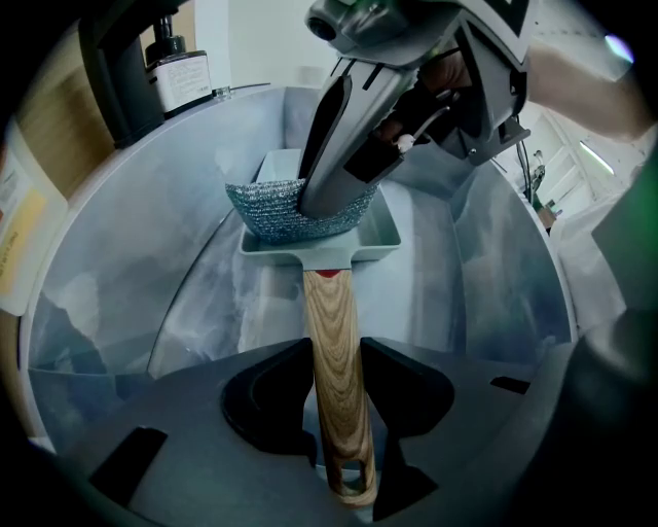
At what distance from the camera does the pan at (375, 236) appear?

0.189 metres

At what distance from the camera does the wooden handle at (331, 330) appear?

0.098 metres

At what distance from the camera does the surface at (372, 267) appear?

0.172 metres

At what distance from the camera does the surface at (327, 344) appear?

0.094 metres

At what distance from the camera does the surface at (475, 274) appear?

0.160 metres

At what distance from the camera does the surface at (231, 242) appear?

0.172 metres

